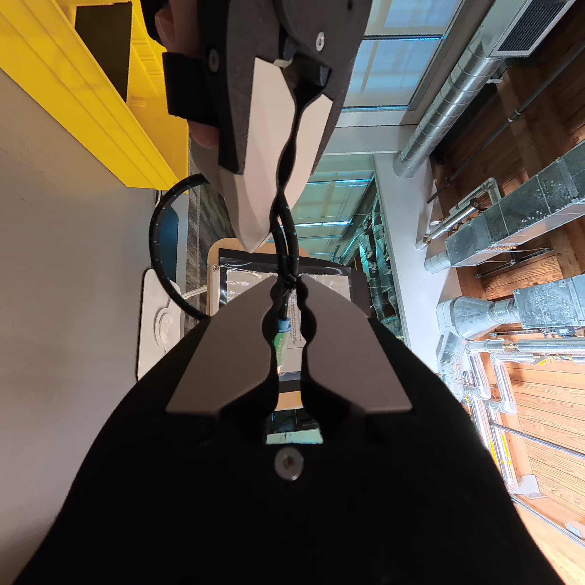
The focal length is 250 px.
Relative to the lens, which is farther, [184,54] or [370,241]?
[370,241]

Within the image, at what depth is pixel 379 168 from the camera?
3322 mm

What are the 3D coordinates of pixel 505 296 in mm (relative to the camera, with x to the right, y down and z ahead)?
(2364, 46, 2730)

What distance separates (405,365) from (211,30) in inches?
4.88

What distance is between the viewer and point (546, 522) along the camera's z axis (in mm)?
2072

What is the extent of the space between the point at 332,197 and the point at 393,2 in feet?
9.308

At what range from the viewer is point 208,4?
77 mm

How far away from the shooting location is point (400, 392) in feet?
0.225

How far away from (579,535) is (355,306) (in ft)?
11.247

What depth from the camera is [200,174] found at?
15.0cm

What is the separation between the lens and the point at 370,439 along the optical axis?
60mm

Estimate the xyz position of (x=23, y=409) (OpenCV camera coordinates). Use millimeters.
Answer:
(-268, 116, 244)

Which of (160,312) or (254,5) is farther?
(160,312)

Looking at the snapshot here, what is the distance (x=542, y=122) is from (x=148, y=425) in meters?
3.275

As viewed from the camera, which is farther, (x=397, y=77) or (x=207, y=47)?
(x=397, y=77)

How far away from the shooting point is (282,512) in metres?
0.044

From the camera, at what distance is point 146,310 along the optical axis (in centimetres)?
46.8

